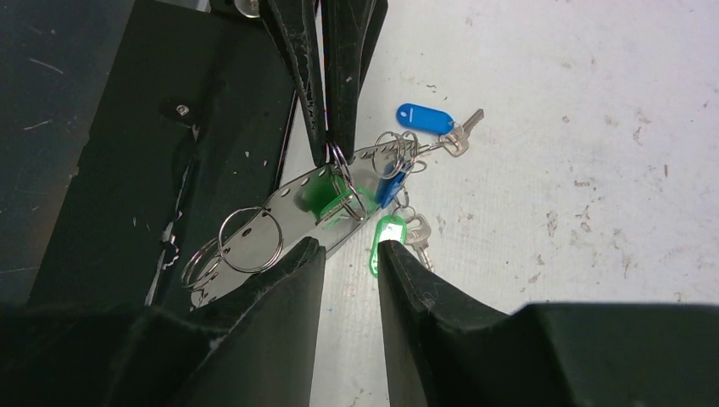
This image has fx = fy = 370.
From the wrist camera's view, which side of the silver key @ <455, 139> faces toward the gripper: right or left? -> left
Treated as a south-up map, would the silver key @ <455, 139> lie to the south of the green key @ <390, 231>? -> yes
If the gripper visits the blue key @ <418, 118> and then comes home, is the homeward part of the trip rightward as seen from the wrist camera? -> no
